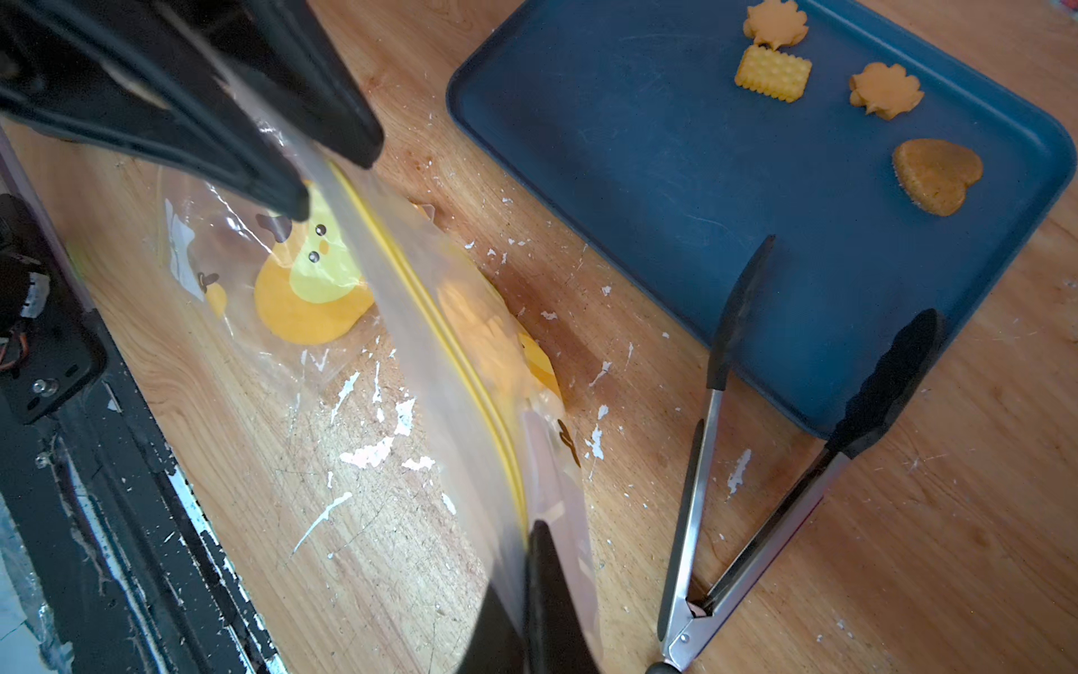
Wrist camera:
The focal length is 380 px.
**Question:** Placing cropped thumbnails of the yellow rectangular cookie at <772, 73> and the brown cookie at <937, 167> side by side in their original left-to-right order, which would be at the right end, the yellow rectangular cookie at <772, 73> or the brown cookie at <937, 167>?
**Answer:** the brown cookie

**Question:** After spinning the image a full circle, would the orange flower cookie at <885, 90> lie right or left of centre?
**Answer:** right

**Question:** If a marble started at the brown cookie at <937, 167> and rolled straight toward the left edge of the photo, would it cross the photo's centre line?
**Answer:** yes

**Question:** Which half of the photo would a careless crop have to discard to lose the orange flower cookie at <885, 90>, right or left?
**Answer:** right

